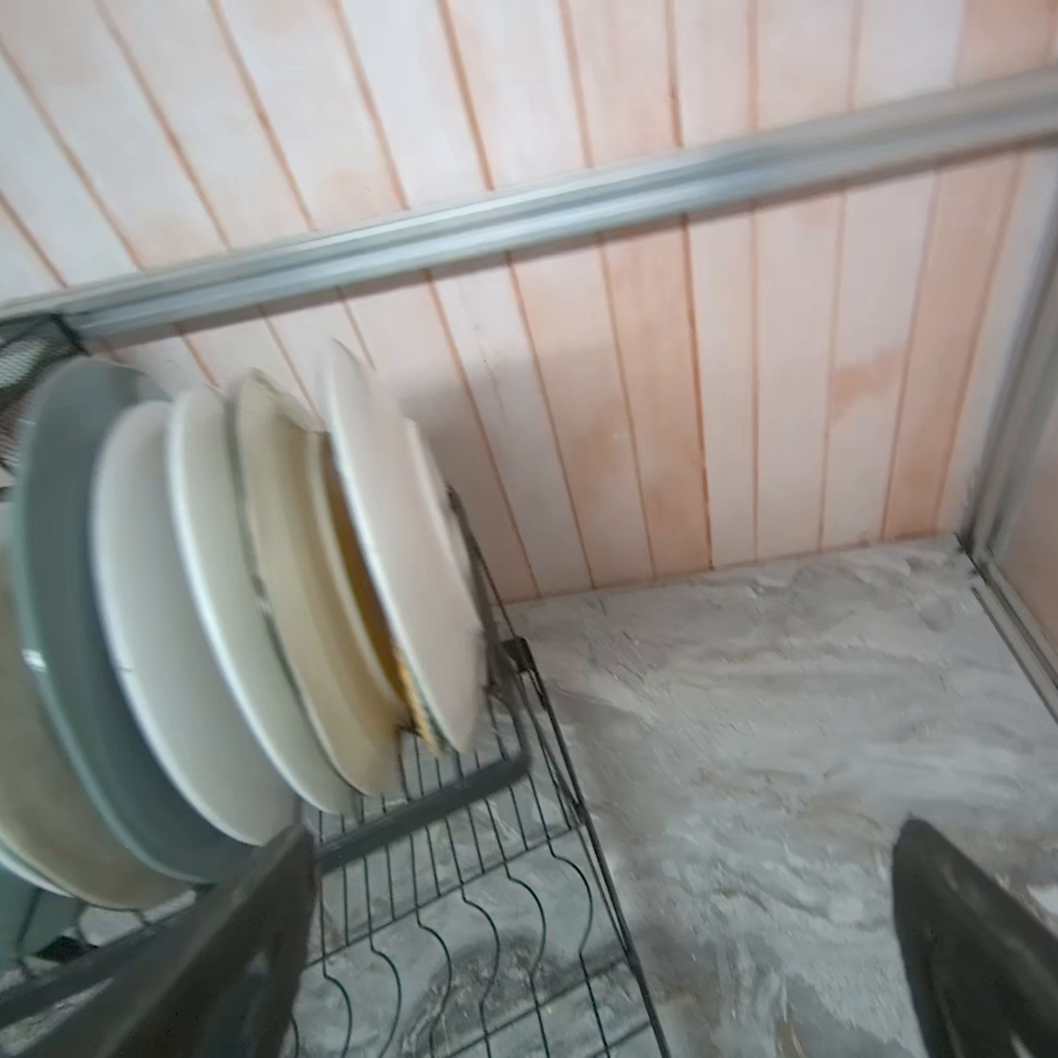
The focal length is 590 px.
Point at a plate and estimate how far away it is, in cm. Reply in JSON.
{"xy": [204, 747], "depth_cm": 20.8}
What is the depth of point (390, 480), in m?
0.23
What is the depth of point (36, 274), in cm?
46.0
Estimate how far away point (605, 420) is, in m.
0.56
